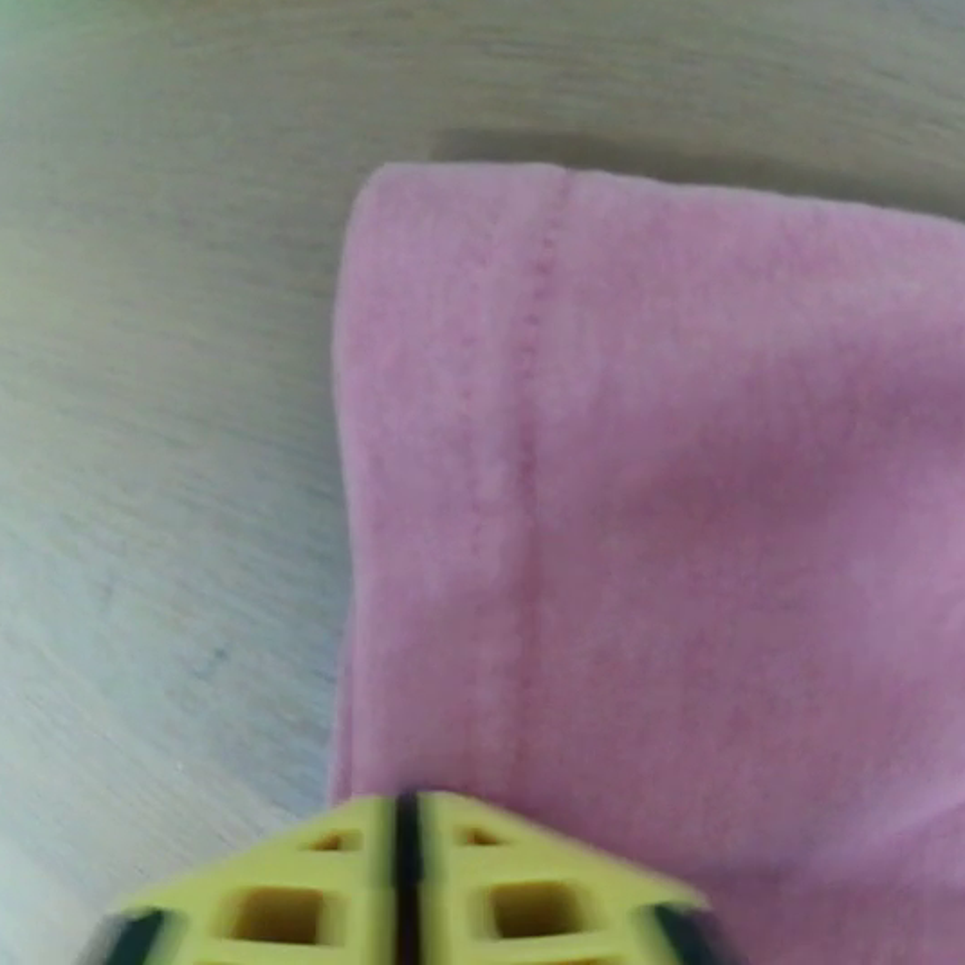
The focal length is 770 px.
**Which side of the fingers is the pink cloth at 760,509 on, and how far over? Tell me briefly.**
3.3 centimeters right, roughly.

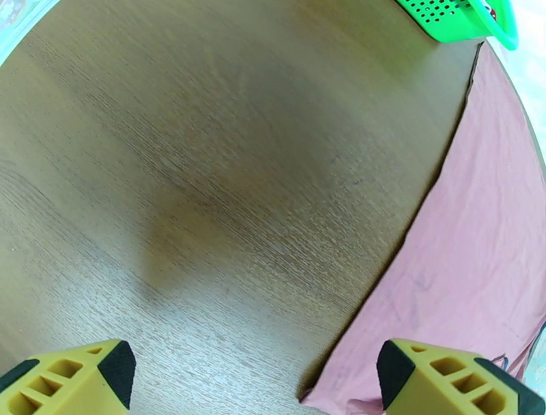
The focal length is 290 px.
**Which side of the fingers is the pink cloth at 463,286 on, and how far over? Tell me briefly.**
20.7 centimeters right, roughly.

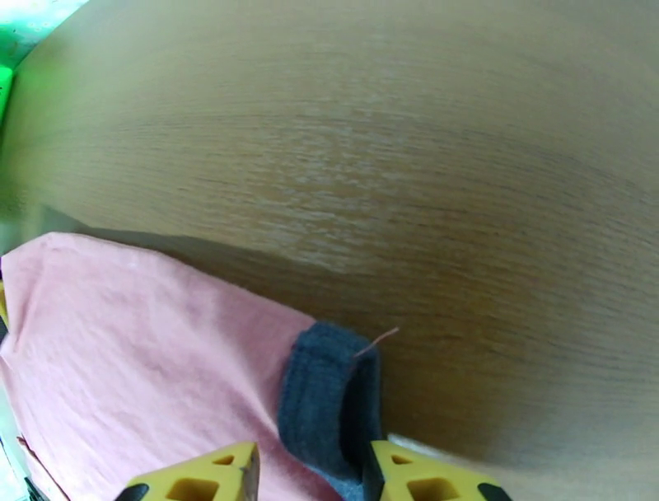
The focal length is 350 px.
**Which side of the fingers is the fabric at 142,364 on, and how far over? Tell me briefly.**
8.3 centimeters left, roughly.

